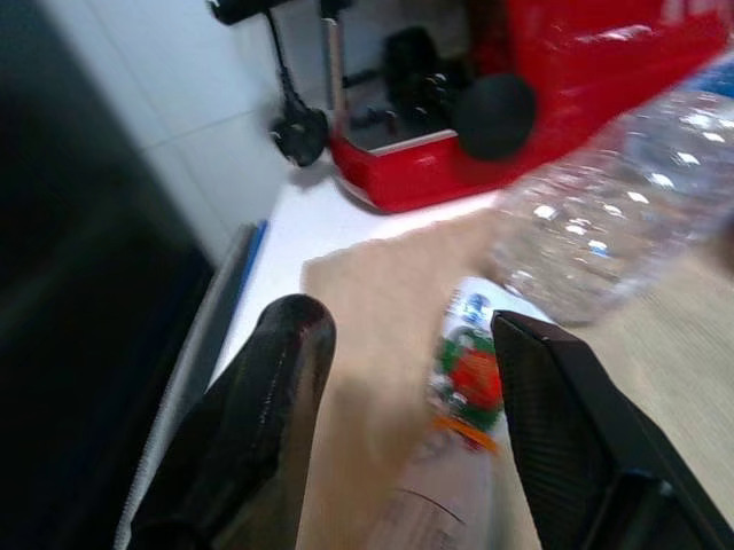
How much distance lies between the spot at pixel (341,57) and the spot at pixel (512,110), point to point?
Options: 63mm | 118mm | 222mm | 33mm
118mm
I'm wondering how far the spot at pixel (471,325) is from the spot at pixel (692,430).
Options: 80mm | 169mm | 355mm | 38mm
80mm
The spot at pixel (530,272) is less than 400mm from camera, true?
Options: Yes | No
Yes
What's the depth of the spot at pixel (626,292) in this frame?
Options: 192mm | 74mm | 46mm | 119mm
192mm
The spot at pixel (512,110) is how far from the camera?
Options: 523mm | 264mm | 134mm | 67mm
264mm
